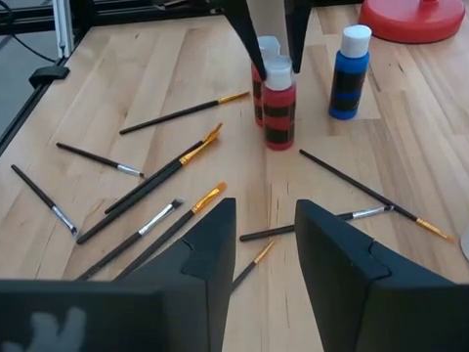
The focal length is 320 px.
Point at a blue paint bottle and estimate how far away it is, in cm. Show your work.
Pixel: (351, 72)
Edges: (344, 120), (356, 25)
Size in pixels = √((356 − 344)² + (120 − 25)²) = 96 px
Actual size ≈ 10.2 cm
Distance from the camera = focal length × actual size / size in pixels = 320 × 10.2 / 96 = 34.0 cm
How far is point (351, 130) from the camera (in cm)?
36.0
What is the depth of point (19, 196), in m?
0.347
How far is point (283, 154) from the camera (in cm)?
34.7
